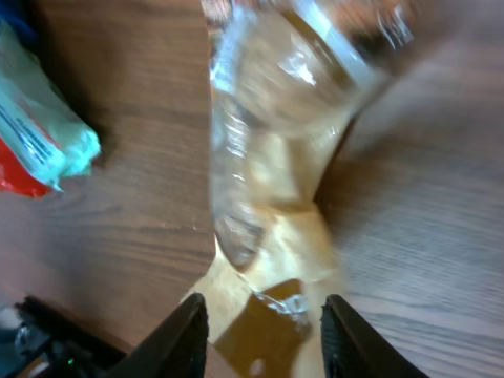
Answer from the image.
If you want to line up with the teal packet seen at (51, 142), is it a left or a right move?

For the teal packet seen at (51, 142), it's left.

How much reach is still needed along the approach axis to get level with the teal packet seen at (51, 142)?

159 mm more.

